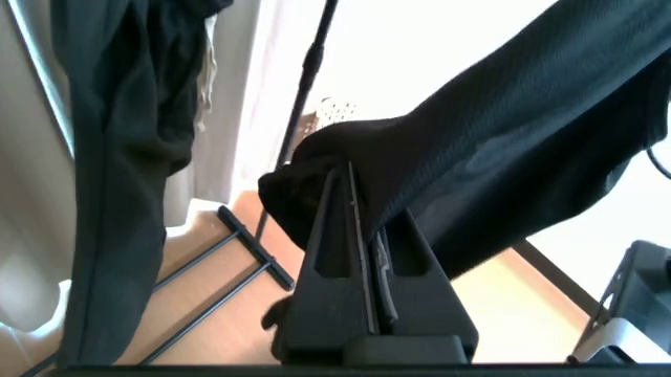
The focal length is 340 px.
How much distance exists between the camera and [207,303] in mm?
1091

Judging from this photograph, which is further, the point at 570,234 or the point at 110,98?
the point at 570,234

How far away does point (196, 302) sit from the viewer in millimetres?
1083

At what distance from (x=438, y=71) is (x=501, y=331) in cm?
114.5

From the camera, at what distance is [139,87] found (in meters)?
0.235

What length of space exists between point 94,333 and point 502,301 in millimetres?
1521

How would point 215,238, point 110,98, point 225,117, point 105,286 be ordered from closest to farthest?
1. point 110,98
2. point 105,286
3. point 225,117
4. point 215,238

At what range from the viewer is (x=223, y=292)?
1125 mm

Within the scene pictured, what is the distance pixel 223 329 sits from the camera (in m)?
1.058

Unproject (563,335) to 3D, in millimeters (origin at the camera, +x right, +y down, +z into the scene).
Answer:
(988, 628, 1435)

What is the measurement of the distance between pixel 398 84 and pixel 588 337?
1.330 metres

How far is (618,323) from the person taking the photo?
0.425m

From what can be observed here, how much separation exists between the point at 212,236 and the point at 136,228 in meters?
1.006

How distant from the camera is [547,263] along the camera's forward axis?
1578 mm

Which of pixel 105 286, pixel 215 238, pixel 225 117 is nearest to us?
pixel 105 286

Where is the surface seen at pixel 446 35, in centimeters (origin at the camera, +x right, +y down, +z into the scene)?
(47.9, -64.5, 142.4)

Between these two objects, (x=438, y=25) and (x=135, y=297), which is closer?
(x=135, y=297)

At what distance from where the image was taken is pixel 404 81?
157.5 cm

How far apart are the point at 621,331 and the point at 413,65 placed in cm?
132.6

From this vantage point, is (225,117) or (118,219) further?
(225,117)

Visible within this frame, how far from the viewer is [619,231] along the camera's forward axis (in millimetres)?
1327

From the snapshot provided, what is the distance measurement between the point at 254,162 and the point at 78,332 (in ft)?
3.325

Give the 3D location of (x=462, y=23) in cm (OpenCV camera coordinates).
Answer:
(52.8, -66.7, 136.6)
